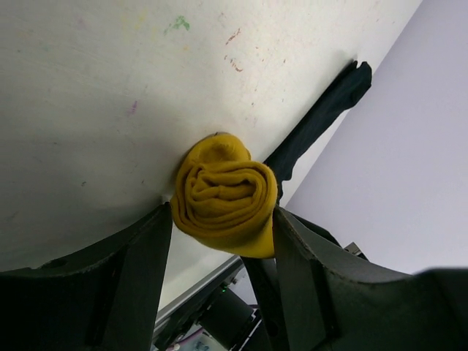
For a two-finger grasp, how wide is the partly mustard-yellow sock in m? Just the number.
0.048

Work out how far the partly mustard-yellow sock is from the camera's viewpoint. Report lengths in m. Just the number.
0.130

